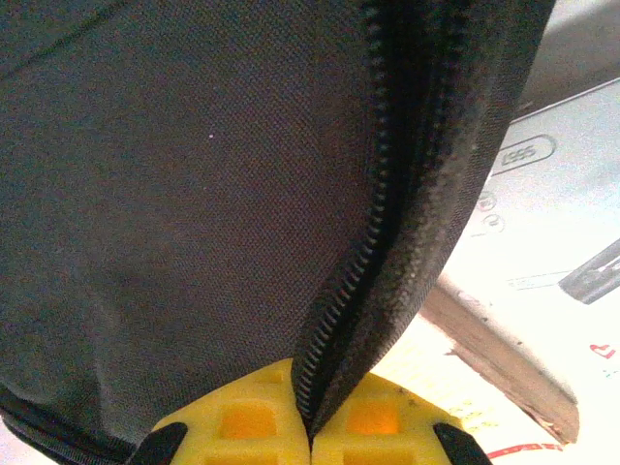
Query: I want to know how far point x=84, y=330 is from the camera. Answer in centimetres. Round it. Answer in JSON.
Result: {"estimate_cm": 19}
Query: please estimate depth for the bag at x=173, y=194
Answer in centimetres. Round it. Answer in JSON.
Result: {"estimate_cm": 16}
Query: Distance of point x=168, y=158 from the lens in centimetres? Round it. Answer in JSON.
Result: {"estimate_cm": 15}
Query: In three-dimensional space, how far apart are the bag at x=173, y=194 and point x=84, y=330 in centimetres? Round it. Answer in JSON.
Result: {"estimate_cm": 9}
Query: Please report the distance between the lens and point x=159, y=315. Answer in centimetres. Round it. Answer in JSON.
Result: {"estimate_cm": 17}
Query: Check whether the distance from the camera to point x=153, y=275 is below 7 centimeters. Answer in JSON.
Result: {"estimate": false}
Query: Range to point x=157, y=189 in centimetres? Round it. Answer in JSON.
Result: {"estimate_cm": 16}
